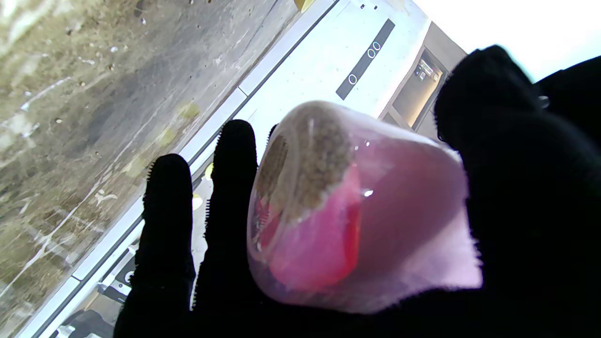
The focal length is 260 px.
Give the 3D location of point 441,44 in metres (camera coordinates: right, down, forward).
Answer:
(0.567, -0.468, 0.967)

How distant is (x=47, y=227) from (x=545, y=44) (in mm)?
1428

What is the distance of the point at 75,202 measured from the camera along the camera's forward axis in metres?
0.23

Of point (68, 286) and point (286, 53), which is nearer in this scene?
point (68, 286)

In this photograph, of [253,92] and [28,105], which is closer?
[28,105]

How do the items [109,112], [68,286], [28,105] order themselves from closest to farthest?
[28,105] → [109,112] → [68,286]

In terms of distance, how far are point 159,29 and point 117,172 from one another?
0.17 metres

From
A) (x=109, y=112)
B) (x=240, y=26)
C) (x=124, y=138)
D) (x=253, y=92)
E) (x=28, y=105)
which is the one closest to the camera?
(x=28, y=105)

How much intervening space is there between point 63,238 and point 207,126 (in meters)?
0.33

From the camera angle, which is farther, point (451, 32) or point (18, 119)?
point (451, 32)

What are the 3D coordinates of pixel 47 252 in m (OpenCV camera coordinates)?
(-0.242, 0.084, 0.249)

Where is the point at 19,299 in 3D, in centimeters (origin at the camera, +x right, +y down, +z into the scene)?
(-28.4, 13.7, 26.0)

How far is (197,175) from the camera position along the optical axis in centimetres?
54.6

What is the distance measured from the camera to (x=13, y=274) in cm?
21.4

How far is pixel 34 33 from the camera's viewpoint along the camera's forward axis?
9.7 centimetres

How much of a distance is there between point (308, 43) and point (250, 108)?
260 millimetres

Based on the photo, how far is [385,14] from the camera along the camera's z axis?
856mm

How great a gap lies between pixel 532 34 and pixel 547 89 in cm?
109.7

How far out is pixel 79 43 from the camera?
0.12 meters

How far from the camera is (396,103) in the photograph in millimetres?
821

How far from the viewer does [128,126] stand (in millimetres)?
223

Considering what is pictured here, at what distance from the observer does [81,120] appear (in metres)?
0.16

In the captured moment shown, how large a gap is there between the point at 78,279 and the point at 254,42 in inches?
18.99
